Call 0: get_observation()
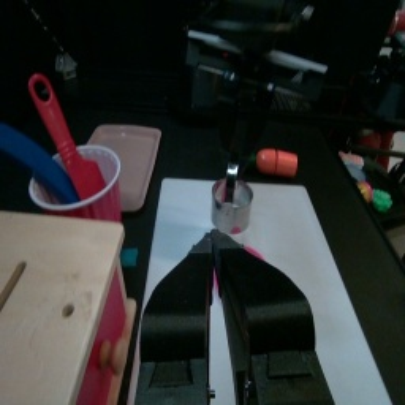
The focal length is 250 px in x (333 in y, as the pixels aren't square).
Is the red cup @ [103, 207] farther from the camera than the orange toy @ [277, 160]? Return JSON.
{"estimate": false}

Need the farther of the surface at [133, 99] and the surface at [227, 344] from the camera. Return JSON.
{"estimate": "surface at [133, 99]"}

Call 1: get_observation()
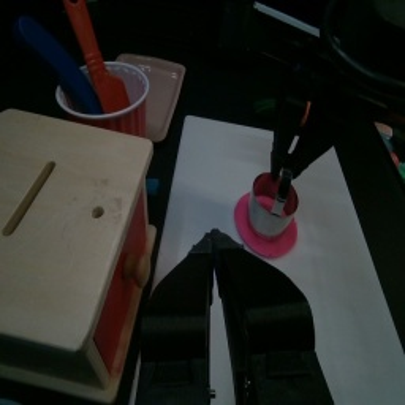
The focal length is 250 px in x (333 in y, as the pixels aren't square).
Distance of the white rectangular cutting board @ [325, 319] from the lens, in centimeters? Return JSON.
{"estimate_cm": 26.7}

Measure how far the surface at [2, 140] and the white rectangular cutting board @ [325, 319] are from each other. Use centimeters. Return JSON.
{"estimate_cm": 33.9}

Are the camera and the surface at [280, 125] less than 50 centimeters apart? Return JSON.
{"estimate": true}

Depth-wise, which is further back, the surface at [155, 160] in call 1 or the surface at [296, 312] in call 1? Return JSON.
{"estimate": "surface at [155, 160] in call 1"}

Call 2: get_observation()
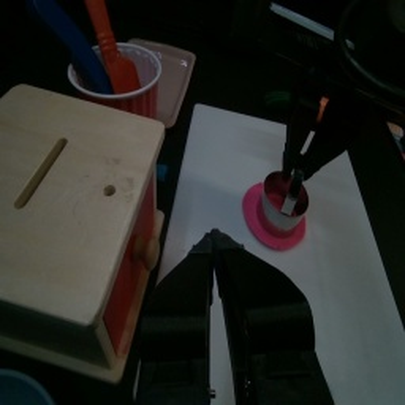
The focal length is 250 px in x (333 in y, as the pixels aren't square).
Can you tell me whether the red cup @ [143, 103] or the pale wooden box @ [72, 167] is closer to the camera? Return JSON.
{"estimate": "pale wooden box"}

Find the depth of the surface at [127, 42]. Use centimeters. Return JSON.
{"estimate_cm": 53.1}

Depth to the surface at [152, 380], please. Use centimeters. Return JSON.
{"estimate_cm": 6.8}

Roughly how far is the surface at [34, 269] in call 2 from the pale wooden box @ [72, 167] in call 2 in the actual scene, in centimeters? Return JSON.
{"estimate_cm": 6.6}

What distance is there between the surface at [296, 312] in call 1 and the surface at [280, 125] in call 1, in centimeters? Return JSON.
{"estimate_cm": 18.7}

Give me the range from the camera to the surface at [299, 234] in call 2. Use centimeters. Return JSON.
{"estimate_cm": 30.4}

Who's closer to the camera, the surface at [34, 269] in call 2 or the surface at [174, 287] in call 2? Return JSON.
{"estimate": "surface at [174, 287] in call 2"}

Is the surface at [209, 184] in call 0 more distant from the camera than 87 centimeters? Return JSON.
{"estimate": false}

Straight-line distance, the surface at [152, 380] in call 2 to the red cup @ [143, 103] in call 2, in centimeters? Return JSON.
{"estimate_cm": 22.5}

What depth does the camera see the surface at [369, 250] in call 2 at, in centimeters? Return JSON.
{"estimate_cm": 31.4}

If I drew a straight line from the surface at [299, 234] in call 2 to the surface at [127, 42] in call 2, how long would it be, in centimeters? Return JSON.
{"estimate_cm": 46.4}

